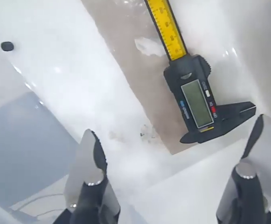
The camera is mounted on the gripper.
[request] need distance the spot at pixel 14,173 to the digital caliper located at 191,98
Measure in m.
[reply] 0.143 meters.
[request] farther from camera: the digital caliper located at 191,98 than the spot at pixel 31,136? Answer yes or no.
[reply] No.
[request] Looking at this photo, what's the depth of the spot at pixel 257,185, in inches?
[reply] 2.7 inches.
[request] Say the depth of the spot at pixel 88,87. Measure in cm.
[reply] 18.3 centimeters.
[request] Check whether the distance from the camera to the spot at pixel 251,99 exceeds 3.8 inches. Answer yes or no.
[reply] Yes.
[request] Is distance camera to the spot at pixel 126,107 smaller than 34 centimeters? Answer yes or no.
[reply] Yes.
